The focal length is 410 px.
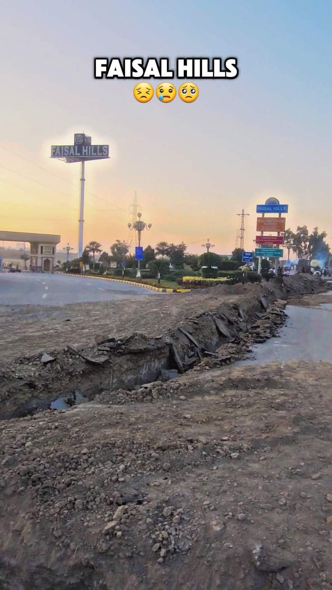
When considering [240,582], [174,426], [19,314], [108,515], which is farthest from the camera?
[19,314]

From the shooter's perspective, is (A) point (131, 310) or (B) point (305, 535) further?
(A) point (131, 310)

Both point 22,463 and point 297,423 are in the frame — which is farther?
point 297,423

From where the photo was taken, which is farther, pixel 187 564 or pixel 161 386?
pixel 161 386

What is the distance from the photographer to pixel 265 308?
16812 millimetres

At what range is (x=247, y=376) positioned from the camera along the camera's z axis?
6.80 metres

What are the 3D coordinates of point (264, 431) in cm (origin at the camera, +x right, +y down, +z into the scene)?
(109, 151, 448)

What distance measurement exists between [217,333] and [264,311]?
620 cm

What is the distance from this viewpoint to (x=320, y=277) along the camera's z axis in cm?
4612

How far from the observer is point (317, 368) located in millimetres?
7754

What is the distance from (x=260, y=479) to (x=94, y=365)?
366 cm

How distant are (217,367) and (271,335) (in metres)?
4.31

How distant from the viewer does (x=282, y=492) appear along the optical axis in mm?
3270

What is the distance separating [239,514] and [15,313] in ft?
33.9

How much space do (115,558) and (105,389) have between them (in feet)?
12.7

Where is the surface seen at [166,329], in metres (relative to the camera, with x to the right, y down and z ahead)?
(0.02, 0.79, 9.23)

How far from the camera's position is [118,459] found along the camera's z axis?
12.0ft

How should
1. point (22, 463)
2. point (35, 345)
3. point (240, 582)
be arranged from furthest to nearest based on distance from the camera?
1. point (35, 345)
2. point (22, 463)
3. point (240, 582)

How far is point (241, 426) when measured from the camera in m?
4.61

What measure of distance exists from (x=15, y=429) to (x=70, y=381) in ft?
6.32

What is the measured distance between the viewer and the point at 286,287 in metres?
28.6

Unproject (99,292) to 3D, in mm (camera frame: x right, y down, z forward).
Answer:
(-3499, -131, 21234)

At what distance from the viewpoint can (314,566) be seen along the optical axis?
8.38 ft
